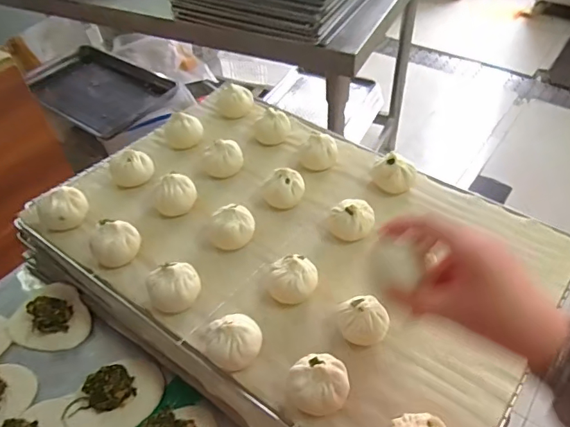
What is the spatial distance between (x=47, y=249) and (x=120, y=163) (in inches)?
5.65

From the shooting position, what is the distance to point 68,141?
1.88m

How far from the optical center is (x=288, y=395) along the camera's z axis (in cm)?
41.2

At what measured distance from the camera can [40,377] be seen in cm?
53.5

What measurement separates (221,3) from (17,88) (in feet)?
1.64

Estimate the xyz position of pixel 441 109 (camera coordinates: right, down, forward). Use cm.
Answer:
(81.9, -53.0, 247.4)

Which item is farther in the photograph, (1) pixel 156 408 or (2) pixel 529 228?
(2) pixel 529 228

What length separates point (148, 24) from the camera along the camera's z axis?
50.48 inches

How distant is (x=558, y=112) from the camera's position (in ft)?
6.76

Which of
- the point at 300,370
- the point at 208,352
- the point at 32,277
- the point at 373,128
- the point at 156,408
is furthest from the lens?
the point at 373,128

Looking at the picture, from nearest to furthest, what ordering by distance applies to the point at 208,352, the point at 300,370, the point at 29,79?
the point at 300,370 < the point at 208,352 < the point at 29,79

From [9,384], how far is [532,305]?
0.54 m

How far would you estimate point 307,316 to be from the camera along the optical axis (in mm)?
478

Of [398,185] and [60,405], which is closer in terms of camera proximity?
[60,405]

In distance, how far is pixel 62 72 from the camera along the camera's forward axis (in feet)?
6.89

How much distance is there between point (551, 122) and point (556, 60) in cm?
71.4

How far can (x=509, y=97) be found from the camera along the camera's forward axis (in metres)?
2.38

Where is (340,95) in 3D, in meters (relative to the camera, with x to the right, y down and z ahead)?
(0.138, -0.281, 1.172)

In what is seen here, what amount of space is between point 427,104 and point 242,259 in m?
2.19

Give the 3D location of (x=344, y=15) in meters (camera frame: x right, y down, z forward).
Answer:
(0.136, -0.437, 1.101)

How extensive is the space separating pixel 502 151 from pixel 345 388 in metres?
1.87

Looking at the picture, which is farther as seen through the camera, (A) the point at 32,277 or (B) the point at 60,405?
(A) the point at 32,277

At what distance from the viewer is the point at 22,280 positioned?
25.52 inches
